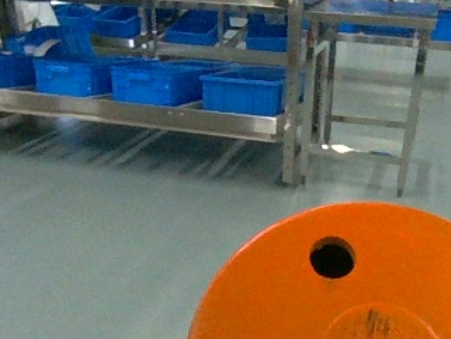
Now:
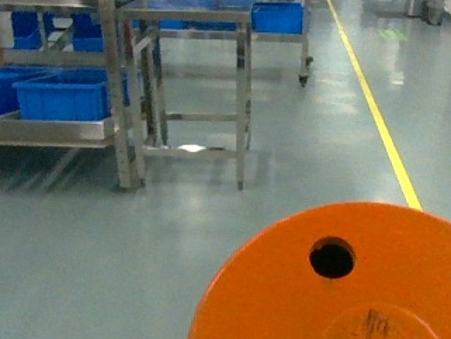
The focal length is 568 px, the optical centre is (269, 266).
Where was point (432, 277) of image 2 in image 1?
moved
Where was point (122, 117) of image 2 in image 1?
[294, 115]
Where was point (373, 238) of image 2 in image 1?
moved
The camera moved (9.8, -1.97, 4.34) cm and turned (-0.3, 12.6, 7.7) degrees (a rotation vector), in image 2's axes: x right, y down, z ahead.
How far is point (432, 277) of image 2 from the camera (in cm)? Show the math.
Match in image 1: it moved, so can't triangulate
Depth by eye ≈ 6.8 cm
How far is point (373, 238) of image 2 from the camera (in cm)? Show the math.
Match in image 1: it moved, so can't triangulate
Depth by eye ≈ 6.9 cm
